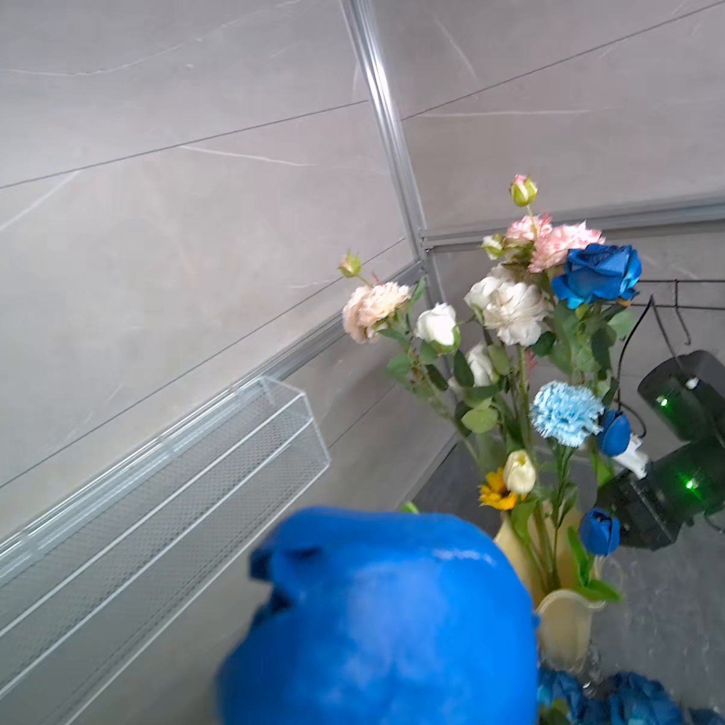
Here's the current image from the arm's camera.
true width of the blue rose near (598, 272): 52 millimetres
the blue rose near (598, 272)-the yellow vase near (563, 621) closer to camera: the blue rose
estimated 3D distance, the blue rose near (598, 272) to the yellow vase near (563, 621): 358 millimetres
